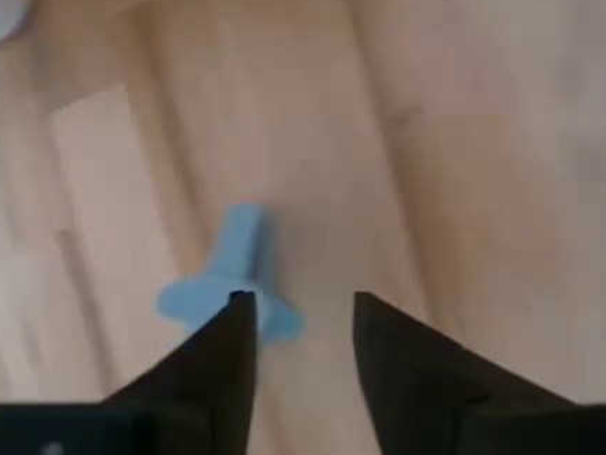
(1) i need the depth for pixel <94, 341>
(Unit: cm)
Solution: approx. 20.2 centimeters
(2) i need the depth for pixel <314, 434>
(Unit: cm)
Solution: approx. 18.3 centimeters
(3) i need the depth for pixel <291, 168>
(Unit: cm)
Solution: approx. 17.3 centimeters
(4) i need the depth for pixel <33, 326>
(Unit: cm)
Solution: approx. 20.9 centimeters
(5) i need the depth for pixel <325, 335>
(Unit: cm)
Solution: approx. 17.7 centimeters
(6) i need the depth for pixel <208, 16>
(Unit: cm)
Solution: approx. 17.3 centimeters
